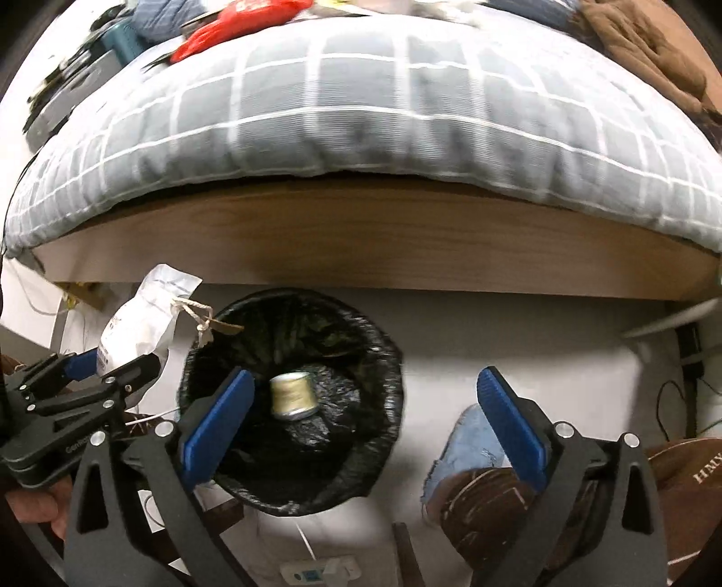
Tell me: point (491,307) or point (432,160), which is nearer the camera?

point (432,160)

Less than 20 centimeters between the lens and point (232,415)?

yes

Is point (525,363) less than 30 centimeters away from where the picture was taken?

no

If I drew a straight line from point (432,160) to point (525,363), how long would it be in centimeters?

53.6 centimeters

